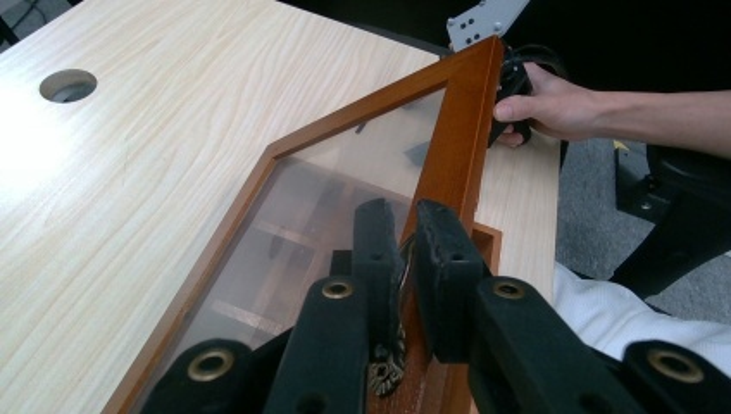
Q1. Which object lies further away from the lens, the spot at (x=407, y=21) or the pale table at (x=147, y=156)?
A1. spot at (x=407, y=21)

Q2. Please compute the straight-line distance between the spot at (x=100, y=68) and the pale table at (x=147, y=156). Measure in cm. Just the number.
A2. 13.8

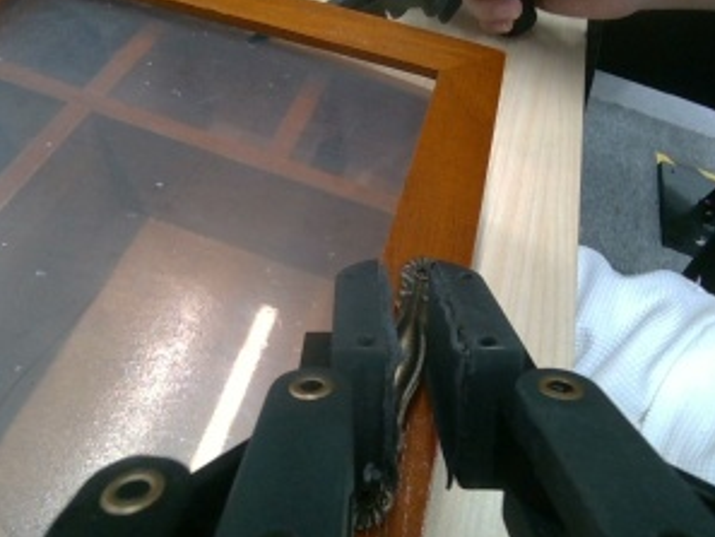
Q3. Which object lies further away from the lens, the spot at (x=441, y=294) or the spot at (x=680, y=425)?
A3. spot at (x=680, y=425)

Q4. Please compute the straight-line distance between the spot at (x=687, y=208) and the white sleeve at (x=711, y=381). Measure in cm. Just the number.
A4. 124.7

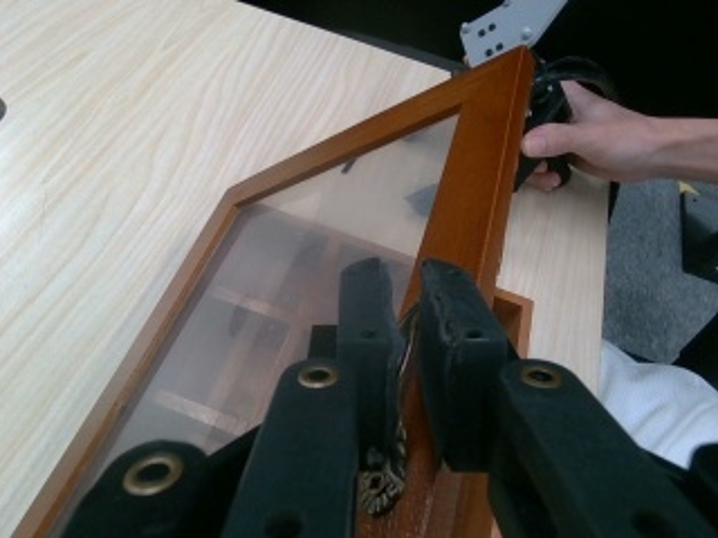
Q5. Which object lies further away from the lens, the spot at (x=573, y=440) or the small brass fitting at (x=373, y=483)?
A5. small brass fitting at (x=373, y=483)

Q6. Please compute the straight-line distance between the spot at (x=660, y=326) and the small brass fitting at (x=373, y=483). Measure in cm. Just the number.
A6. 132.8

